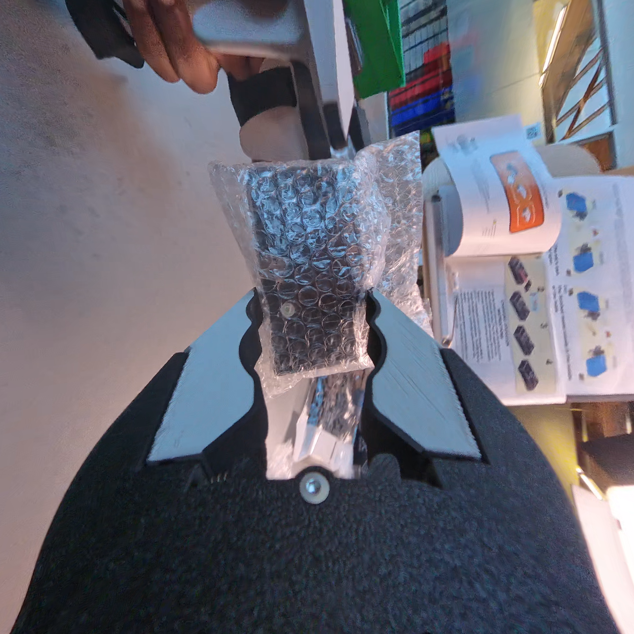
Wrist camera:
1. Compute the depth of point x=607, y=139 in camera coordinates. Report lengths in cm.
294.1 centimeters
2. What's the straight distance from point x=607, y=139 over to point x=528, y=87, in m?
1.138 meters
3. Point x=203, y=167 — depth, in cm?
23.0 centimeters
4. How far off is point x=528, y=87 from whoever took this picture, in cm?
330.9 centimeters
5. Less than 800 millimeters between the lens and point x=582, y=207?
yes
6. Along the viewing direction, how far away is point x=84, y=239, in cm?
15.4 centimeters
